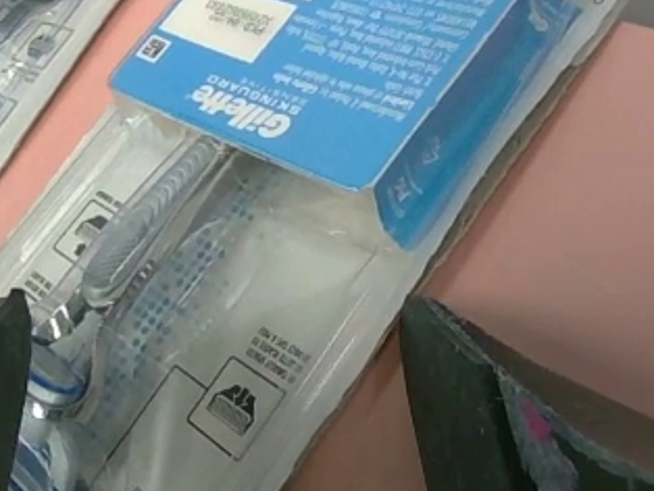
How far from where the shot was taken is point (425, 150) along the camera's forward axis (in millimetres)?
161

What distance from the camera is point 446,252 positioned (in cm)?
16.7

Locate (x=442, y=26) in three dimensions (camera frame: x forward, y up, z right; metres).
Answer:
(0.167, 0.045, 0.023)

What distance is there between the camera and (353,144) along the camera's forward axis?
0.520 feet

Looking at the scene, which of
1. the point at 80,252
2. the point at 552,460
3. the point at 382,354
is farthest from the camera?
the point at 80,252

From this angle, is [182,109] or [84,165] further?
[84,165]

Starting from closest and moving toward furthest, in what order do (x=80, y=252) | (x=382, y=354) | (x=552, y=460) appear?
(x=552, y=460), (x=382, y=354), (x=80, y=252)

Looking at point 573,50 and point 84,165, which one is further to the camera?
point 84,165

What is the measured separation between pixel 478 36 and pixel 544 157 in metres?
0.03

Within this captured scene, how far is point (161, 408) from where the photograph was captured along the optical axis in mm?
165

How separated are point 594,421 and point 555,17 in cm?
10.9

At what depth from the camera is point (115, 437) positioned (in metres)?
0.17

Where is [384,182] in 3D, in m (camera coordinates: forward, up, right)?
(0.154, 0.012, 0.010)

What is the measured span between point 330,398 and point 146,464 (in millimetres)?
39

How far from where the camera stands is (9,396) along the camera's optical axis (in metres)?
0.13

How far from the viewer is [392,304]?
166 mm

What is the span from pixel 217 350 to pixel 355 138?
5.1 centimetres

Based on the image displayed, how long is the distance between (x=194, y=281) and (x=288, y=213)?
0.03 m

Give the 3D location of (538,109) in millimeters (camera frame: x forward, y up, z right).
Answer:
(173, 28, 43)

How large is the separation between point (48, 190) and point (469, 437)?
0.448 ft

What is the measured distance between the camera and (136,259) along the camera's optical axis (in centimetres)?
17.3

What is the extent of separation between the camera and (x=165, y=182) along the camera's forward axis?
175mm

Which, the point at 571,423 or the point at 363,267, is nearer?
the point at 571,423
